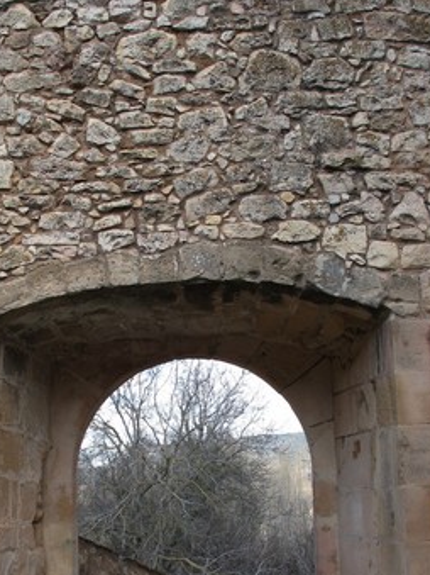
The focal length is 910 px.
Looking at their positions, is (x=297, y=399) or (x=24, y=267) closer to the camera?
(x=24, y=267)

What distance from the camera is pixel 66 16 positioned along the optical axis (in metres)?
4.60

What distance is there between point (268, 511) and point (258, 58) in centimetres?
1614

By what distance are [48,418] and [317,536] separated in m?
1.72

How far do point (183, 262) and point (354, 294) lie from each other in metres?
0.81

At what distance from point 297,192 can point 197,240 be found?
20.5 inches

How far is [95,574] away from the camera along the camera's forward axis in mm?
7369

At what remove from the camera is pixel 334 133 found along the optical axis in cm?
443

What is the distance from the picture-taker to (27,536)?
4.85 meters

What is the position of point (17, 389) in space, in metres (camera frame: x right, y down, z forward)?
(-1.05, 0.54, 4.80)

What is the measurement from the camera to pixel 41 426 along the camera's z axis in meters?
5.19

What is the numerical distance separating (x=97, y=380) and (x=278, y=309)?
137cm

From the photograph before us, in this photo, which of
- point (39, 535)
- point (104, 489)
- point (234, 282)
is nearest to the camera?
point (234, 282)

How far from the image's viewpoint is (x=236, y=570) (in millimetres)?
14451

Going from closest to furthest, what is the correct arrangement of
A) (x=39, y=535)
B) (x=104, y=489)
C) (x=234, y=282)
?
1. (x=234, y=282)
2. (x=39, y=535)
3. (x=104, y=489)

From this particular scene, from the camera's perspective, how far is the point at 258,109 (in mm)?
4463

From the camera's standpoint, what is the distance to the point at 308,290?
4.29 meters

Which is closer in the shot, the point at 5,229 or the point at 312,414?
the point at 5,229

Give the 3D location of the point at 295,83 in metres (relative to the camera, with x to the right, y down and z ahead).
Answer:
(0.38, -0.97, 4.50)

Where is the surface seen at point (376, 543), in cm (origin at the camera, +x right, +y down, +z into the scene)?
(81, 127, 448)

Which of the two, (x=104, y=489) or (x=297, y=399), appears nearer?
(x=297, y=399)

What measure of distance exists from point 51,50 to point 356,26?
1491 millimetres

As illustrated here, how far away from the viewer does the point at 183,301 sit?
457 cm
